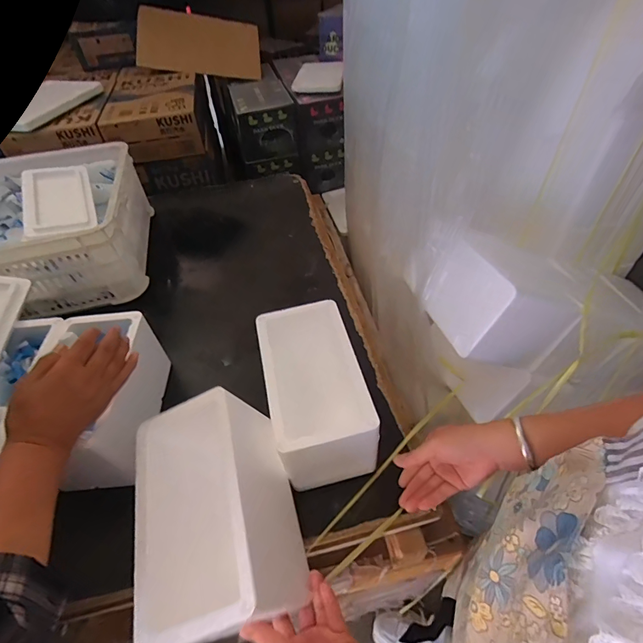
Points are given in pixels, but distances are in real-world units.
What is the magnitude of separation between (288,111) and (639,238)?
3.229 feet

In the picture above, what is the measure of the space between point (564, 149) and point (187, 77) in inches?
46.34

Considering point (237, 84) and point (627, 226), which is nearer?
point (627, 226)

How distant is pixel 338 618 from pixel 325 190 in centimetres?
128.6

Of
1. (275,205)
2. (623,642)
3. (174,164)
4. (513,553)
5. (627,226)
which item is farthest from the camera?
(174,164)

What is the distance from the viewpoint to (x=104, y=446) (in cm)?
46.9

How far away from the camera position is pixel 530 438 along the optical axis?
419 mm

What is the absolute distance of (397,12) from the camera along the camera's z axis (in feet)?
1.860

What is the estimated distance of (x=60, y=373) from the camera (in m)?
0.422

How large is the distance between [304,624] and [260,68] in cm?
159.0

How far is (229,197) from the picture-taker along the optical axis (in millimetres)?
1027

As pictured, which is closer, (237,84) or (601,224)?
(601,224)

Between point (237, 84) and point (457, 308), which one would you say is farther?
point (237, 84)

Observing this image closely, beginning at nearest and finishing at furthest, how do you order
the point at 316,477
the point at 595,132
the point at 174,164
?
the point at 316,477
the point at 595,132
the point at 174,164

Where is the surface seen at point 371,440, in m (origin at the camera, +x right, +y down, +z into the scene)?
(0.062, 0.147, 0.468)

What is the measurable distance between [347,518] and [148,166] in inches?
43.84

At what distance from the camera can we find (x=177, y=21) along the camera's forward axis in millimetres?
1185

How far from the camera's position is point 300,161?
1.310 m

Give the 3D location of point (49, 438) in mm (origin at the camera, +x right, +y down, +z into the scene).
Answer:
(-290, 125, 404)

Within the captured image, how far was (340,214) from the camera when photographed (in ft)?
4.261

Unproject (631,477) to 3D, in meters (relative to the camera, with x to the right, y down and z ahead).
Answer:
(0.176, 0.088, 0.215)

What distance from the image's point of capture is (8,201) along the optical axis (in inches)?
32.36

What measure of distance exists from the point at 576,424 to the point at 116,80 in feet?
5.099
